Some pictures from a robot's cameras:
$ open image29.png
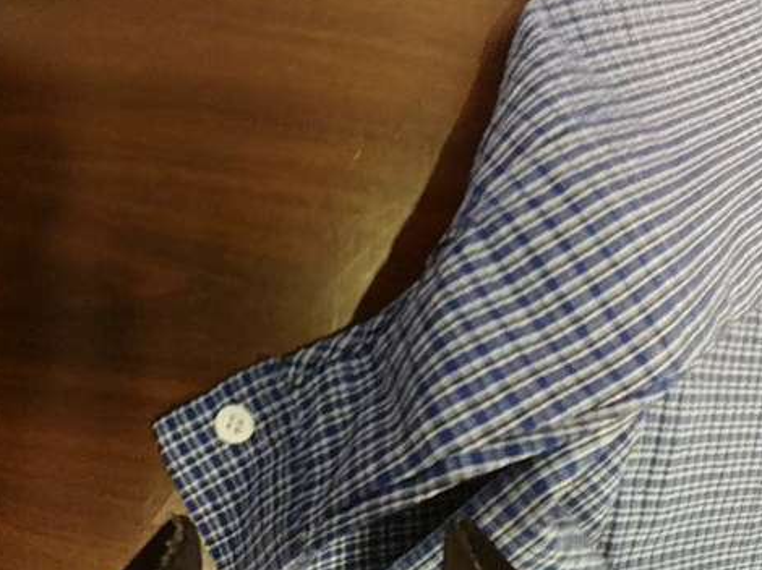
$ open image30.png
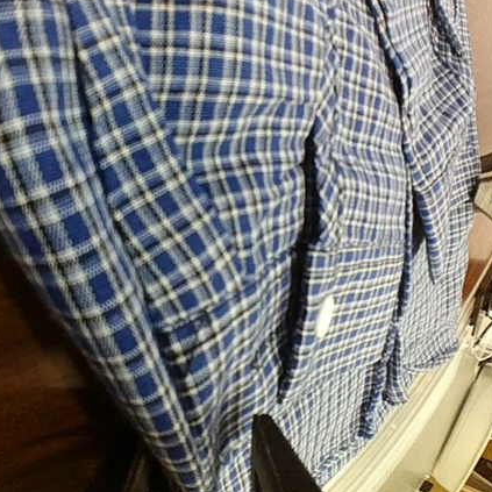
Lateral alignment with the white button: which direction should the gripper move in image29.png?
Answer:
left
